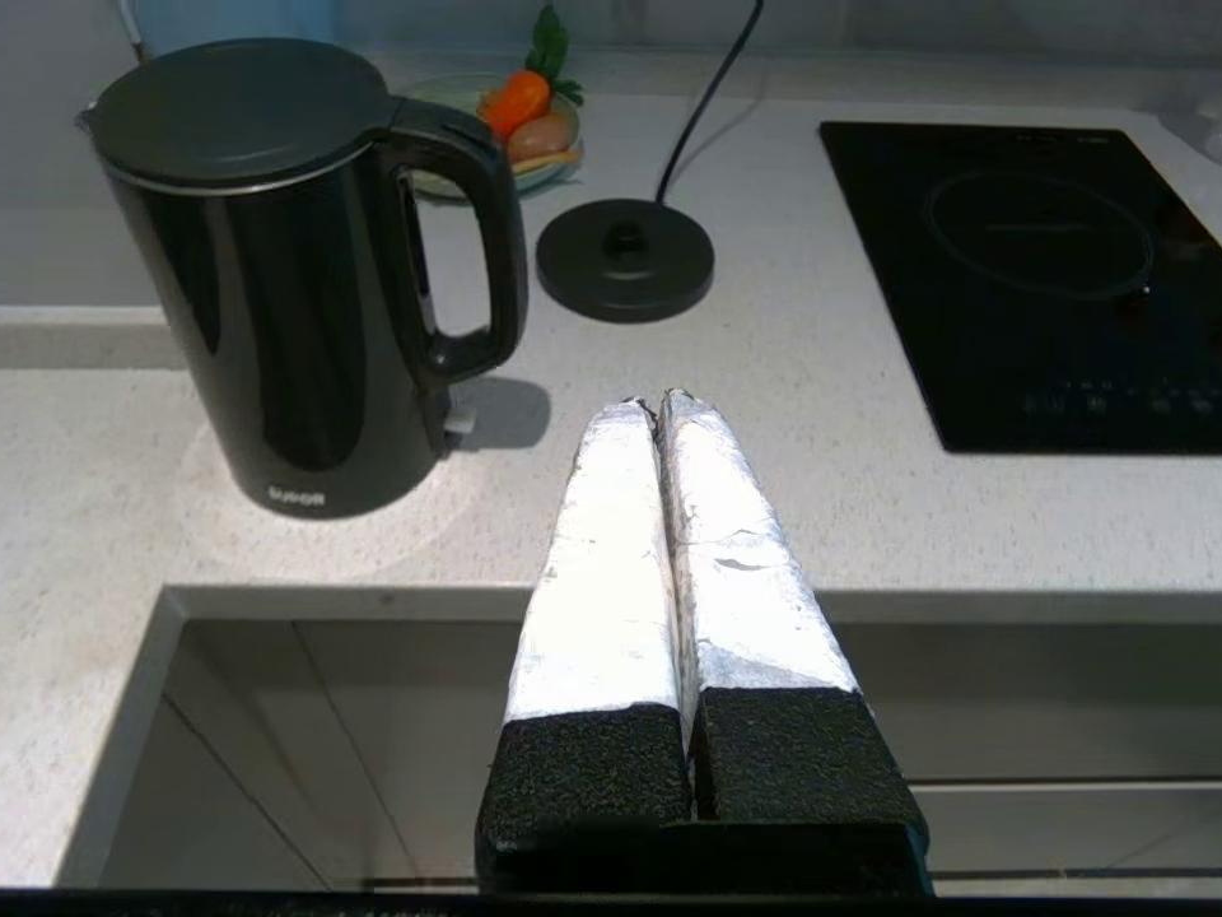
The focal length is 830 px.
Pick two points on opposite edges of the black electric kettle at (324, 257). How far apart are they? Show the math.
Physical size: about 17.8 cm
Endpoints: (170, 324), (511, 177)
Apparent size = sqrt((511 - 170)^2 + (324 - 177)^2) = 371 px
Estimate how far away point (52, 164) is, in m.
0.465
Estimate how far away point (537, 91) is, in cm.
74.8
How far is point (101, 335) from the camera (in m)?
0.546
